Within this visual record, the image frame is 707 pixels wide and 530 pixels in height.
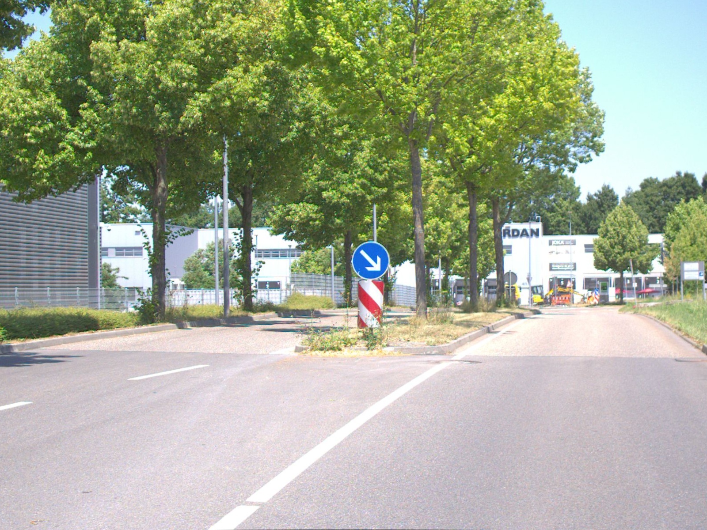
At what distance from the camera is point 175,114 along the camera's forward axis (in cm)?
3089

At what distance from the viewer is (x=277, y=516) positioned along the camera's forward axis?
838 centimetres

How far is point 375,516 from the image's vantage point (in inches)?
337

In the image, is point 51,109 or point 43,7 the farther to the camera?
point 51,109

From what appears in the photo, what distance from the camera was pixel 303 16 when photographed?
96.3 ft

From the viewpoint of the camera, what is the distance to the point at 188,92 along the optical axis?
3077 centimetres

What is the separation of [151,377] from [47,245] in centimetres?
4182

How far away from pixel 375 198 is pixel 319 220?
2.63m

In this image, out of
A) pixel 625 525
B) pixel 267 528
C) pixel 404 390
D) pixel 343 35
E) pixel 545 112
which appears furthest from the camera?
pixel 545 112

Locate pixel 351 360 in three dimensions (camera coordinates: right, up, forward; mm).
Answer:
(-23, -1356, 21675)

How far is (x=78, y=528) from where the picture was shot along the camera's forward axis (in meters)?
7.86

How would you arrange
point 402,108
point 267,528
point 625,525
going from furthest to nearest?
point 402,108
point 625,525
point 267,528

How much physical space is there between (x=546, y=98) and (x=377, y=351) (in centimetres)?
2111

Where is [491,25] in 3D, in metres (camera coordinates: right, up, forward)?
(2.65, 4.57, 29.11)

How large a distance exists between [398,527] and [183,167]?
28.8m

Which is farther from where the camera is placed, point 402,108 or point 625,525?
point 402,108

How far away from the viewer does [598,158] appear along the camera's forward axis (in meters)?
56.9

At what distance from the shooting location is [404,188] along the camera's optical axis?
199ft

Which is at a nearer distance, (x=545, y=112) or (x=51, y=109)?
(x=51, y=109)

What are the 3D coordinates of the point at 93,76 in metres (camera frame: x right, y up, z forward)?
(-5.65, 4.06, 32.77)

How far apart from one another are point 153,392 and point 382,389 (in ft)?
8.15

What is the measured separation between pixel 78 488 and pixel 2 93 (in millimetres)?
24679

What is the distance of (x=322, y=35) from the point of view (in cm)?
2948
